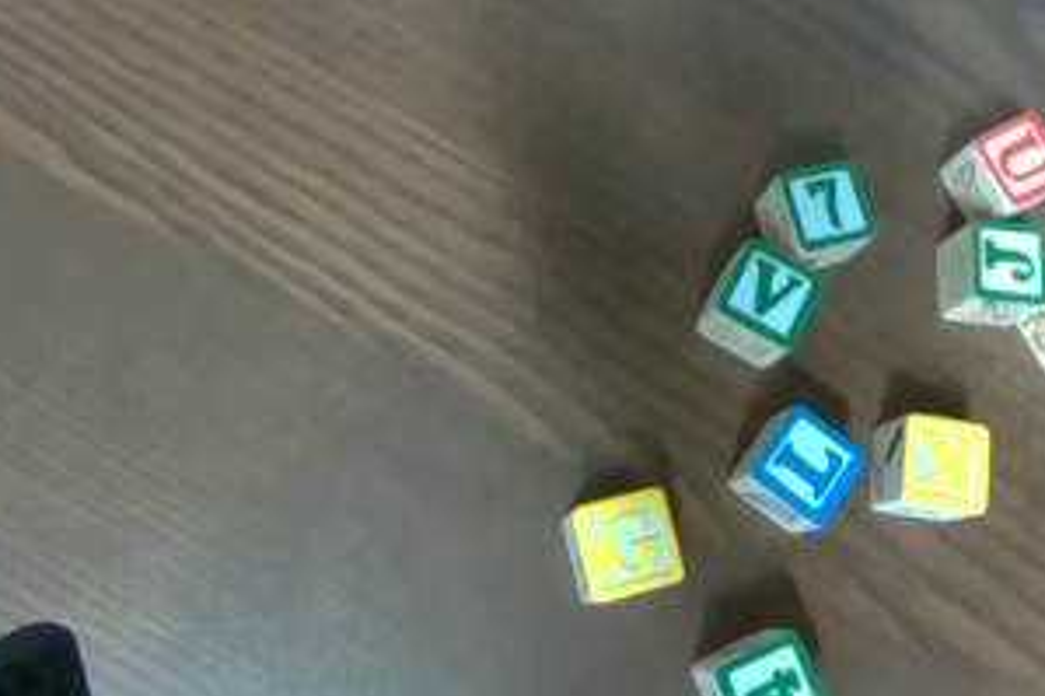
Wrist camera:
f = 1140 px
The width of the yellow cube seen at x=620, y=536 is 3.3 centimeters.
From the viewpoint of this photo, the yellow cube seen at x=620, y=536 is 35.4 centimeters away.
